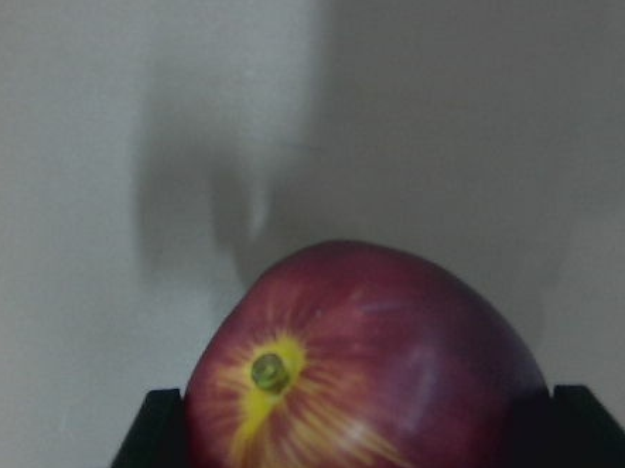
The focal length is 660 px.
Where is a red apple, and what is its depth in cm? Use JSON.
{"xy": [361, 381], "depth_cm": 12.2}
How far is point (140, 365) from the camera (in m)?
0.189
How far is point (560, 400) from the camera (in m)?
0.140
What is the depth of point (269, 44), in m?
0.165
